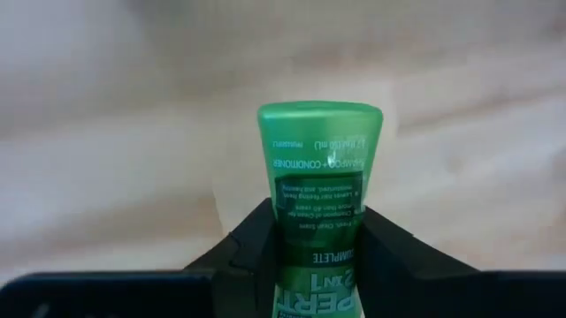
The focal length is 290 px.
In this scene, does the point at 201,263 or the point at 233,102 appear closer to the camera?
the point at 201,263

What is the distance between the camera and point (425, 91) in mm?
195

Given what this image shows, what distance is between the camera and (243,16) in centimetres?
16.1

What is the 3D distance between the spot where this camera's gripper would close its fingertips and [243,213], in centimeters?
7.8

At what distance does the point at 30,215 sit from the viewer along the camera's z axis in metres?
0.15

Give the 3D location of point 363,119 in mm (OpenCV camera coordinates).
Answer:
(21, -11, 76)

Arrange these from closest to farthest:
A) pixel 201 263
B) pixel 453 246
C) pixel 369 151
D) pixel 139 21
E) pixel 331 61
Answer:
pixel 201 263 < pixel 369 151 < pixel 139 21 < pixel 331 61 < pixel 453 246

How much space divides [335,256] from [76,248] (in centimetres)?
15.4

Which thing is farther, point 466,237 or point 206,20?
point 466,237

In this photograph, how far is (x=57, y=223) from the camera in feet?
0.51

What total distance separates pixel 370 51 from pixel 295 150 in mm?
136

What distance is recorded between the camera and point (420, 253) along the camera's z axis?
6.6cm

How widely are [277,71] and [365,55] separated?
5.9 cm

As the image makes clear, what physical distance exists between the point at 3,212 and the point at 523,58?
1.132 ft

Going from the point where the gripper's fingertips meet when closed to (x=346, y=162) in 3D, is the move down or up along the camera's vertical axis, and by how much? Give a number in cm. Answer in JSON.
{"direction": "up", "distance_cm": 1.9}

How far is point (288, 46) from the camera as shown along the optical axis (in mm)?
169

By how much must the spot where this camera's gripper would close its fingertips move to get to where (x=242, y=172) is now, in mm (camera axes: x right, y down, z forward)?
(-36, -12, 64)

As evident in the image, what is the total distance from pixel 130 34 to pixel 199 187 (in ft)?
0.30

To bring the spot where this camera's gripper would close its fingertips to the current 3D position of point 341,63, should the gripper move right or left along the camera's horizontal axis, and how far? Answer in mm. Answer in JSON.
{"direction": "right", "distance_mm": 25}

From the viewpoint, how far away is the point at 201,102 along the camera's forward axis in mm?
162

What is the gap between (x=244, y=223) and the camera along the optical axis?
3.23 inches

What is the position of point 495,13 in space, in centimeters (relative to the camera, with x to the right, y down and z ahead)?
(14.8, -10.4, 19.9)

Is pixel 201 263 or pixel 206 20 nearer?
pixel 201 263

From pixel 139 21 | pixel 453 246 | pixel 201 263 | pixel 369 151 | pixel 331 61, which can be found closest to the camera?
pixel 201 263

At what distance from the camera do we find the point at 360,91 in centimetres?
18.4

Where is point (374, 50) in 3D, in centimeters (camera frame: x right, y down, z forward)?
(5.7, -7.1, 18.2)

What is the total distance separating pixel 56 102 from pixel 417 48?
0.22m
